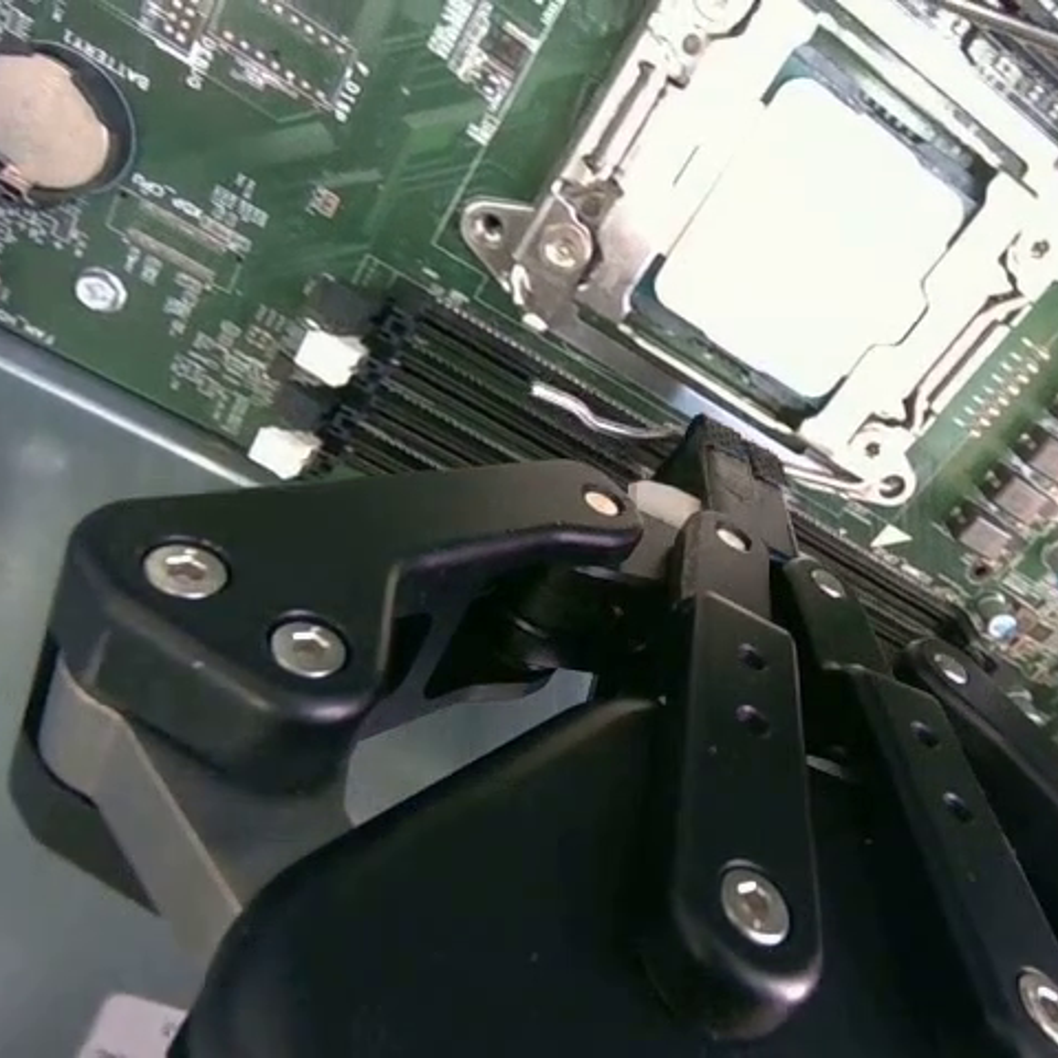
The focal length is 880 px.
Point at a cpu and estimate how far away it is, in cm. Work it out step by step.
Location: (829, 221)
Endpoints: (741, 359), (892, 136)
Span in the image = √((892 − 741)² + (359 − 136)²) = 269 px
Actual span ≈ 4.4 cm
Depth = focal length × actual span ÷ span in the image = 880 × 4.4 ÷ 269 = 14.4 cm
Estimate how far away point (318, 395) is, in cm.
15.1
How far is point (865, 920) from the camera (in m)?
0.076
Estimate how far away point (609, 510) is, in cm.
11.7
